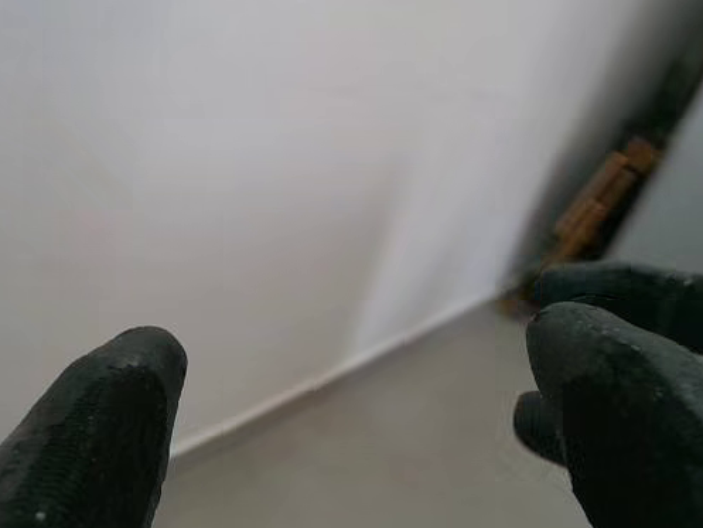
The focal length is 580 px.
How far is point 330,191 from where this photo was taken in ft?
2.853

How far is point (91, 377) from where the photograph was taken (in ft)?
0.251

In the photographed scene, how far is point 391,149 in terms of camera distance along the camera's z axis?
0.925 metres

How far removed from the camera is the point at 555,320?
0.331 feet

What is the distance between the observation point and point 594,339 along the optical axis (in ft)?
0.274

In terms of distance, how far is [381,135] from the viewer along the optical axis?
2.912 feet

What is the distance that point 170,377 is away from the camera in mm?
93

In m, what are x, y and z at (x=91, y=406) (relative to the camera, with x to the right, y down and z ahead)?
(-0.033, 0.018, 0.070)

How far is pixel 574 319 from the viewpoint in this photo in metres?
0.095

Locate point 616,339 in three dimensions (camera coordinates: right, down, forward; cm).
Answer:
(3.7, 1.0, 8.2)

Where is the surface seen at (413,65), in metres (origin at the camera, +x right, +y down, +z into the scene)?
(0.091, -0.292, 0.861)

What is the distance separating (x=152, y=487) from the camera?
7.9cm
